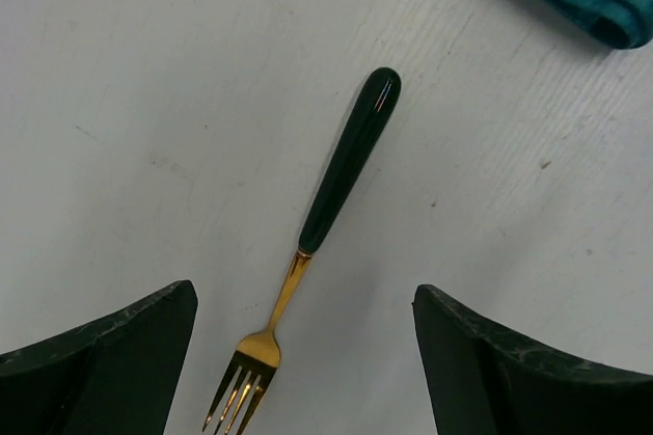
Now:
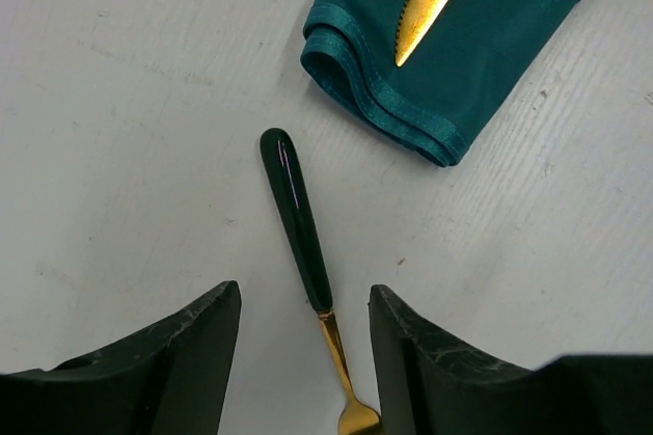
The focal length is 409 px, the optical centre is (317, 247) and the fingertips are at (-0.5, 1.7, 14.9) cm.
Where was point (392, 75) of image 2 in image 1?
out of view
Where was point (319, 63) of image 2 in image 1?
out of view
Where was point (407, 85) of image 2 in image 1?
out of view
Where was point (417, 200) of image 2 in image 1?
[576, 94]
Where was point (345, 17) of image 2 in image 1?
out of view
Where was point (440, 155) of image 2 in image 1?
[632, 28]
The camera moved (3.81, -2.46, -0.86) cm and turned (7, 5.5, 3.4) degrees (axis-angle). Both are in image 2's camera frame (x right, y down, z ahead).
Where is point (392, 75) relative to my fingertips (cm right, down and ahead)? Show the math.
Same point in image 1: out of view, so can't triangulate
Depth by eye ≈ 16.3 cm
Right of the camera = (x - centre x) × depth / focal length = (392 - 317) × 16.3 / 409 = 3.0 cm
Down from the camera = (y - centre y) × depth / focal length = (75 - 247) × 16.3 / 409 = -6.9 cm
From the fingertips = (right, down, depth) - fingertips = (3.0, -6.9, 16.3) - (-0.5, 1.7, 14.9) = (3.5, -8.6, 1.4) cm
Would closing now pinch that exact spot? no
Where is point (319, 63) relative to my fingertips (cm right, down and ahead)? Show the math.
Same point in image 1: out of view, so can't triangulate
Depth by eye ≈ 15.2 cm
Right of the camera = (x - centre x) × depth / focal length = (319 - 317) × 15.2 / 409 = 0.1 cm
Down from the camera = (y - centre y) × depth / focal length = (63 - 247) × 15.2 / 409 = -6.8 cm
From the fingertips = (right, down, depth) - fingertips = (0.1, -6.8, 15.2) - (-0.5, 1.7, 14.9) = (0.6, -8.5, 0.3) cm
Would closing now pinch that exact spot? no
